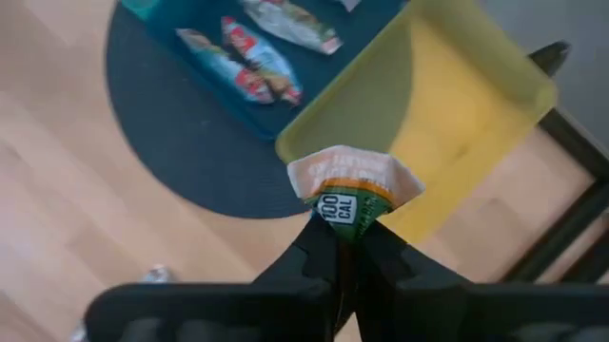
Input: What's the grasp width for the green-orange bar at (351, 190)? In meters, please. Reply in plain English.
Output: To grasp the green-orange bar at (351, 190), the gripper must open about 0.029 meters.
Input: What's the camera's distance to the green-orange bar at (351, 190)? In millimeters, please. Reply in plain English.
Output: The green-orange bar at (351, 190) is at a depth of 90 millimeters.
